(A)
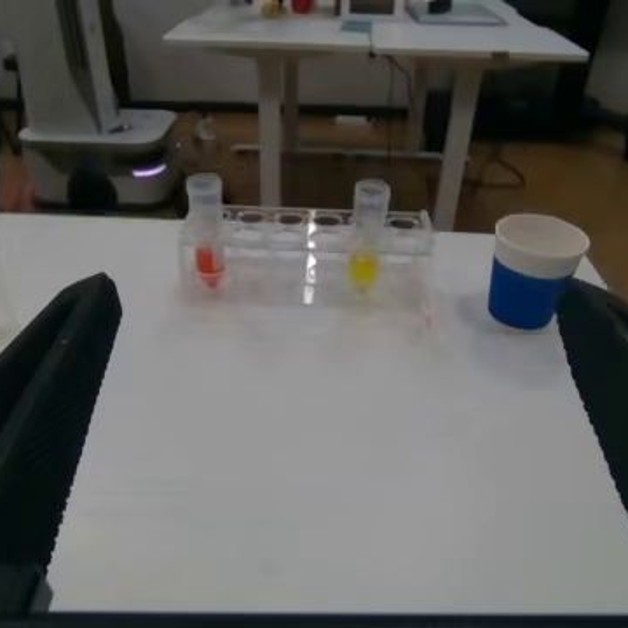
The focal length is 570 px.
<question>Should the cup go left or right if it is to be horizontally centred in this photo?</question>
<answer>left</answer>
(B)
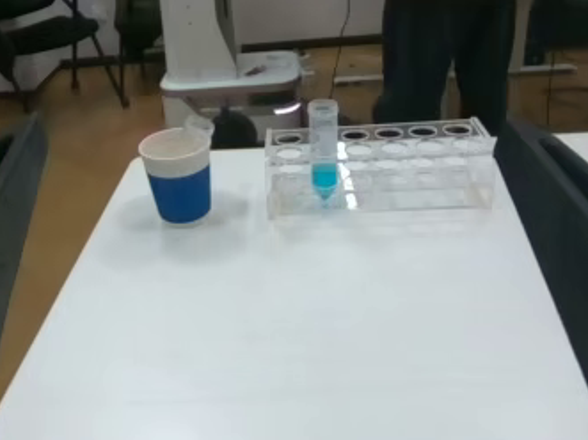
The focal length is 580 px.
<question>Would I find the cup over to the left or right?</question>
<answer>left</answer>
